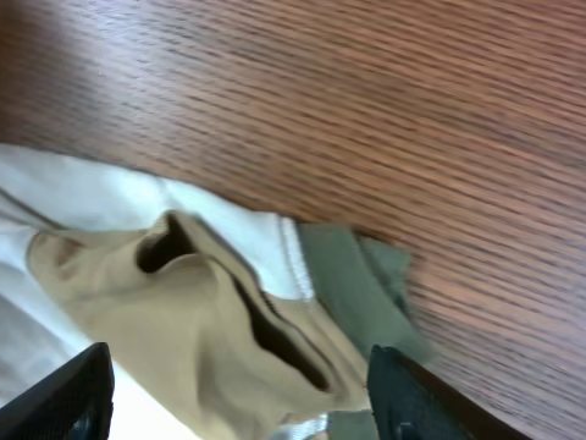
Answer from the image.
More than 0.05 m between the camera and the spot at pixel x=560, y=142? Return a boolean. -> true
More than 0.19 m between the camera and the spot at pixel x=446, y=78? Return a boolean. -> false
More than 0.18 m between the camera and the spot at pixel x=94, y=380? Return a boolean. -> false
